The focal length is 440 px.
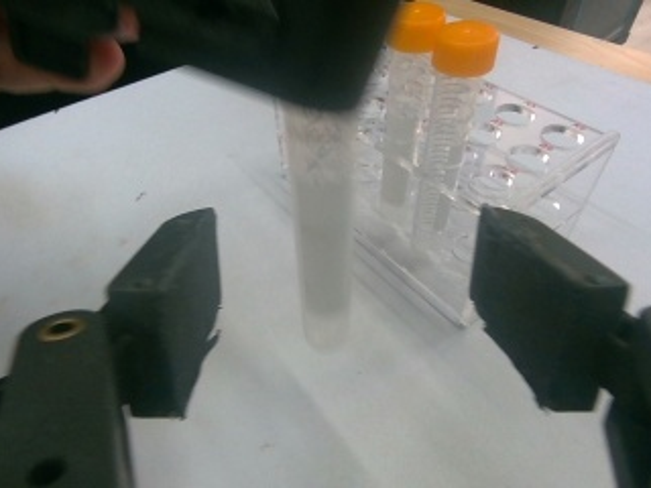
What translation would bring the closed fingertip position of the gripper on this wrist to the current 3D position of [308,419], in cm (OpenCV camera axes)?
(-1.3, 6.7, 7.1)

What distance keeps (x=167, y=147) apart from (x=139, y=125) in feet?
0.145

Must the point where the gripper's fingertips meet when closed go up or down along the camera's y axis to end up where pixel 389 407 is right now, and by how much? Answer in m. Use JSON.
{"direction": "down", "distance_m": 0.062}

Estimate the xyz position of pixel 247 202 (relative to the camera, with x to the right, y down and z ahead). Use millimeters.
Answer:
(-49, -26, 276)

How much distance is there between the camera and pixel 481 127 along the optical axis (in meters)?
0.199

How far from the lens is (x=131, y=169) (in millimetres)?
302

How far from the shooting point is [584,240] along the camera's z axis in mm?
244

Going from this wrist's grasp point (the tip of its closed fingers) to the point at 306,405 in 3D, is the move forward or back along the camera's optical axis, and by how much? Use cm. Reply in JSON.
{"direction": "forward", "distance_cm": 7.5}

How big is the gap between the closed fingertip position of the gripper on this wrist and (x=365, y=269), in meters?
0.125

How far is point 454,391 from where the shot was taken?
7.47 inches

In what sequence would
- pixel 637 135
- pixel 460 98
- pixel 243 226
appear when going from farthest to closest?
pixel 637 135 → pixel 243 226 → pixel 460 98

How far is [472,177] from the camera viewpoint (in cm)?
17.7

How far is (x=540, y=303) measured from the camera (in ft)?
0.267

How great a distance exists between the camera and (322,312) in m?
0.200

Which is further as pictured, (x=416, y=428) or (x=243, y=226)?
(x=243, y=226)

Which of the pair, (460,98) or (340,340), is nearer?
(460,98)

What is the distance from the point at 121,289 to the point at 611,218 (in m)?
0.271

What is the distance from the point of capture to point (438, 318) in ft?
0.703

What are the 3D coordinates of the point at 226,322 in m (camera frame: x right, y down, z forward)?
(-0.049, 0.039, 0.217)

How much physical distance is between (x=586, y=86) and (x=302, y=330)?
1.012 feet

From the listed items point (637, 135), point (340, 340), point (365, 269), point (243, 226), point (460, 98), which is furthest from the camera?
point (637, 135)

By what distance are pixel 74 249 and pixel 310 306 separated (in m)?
0.151

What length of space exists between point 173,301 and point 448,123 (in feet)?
0.423

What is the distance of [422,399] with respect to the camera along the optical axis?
0.617ft

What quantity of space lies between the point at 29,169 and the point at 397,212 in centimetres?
26.2

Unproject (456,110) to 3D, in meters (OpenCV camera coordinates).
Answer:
(0.048, -0.048, 0.161)

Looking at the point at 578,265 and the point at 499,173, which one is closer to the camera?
the point at 578,265
